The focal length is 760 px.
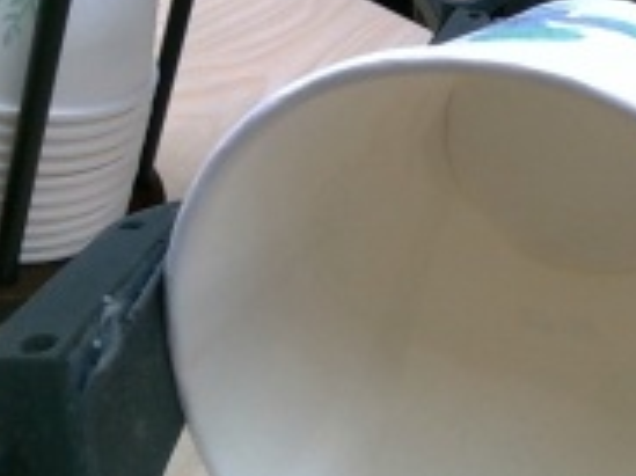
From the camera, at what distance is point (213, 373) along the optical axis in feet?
0.288

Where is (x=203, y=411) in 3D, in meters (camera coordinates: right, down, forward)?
(-0.012, 0.019, 0.087)

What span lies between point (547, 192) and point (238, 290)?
0.200ft

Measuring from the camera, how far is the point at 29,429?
7.2 centimetres

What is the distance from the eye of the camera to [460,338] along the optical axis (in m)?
0.109

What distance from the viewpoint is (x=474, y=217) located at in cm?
12.9

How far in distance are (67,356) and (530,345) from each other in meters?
0.066

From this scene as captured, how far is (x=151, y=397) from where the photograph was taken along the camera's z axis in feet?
0.276

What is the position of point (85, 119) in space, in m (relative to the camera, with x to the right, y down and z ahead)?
(-0.060, -0.031, 0.206)

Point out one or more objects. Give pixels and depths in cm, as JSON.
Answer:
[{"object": "cup", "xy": [512, 352], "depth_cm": 10.8}]

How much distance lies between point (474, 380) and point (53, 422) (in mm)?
55

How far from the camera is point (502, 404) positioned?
10.0 cm

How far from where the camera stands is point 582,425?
3.73 inches

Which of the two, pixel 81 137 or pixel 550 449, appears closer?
pixel 550 449

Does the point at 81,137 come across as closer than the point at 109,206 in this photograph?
Yes

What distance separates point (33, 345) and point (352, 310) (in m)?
0.041

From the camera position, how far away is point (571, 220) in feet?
0.404
